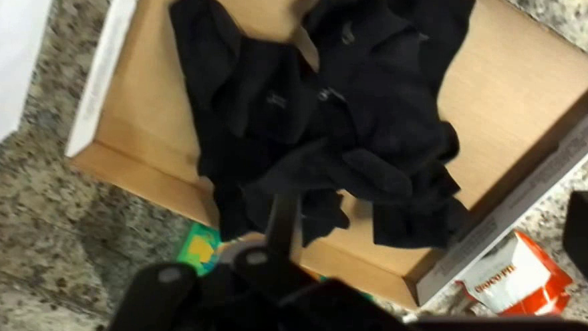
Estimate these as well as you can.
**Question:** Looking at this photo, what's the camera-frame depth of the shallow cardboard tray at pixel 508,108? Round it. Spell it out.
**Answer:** Forty-three centimetres

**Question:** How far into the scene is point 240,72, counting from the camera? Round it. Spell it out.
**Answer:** Forty-two centimetres

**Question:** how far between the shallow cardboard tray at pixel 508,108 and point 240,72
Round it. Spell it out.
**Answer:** Twenty-four centimetres

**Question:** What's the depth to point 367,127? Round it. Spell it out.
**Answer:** Forty-three centimetres

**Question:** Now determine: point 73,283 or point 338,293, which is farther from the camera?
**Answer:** Point 73,283

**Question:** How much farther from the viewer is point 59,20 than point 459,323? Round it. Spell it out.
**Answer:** Thirty-six centimetres

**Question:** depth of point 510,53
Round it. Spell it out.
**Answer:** Forty centimetres

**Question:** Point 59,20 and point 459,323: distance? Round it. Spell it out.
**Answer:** Forty-five centimetres

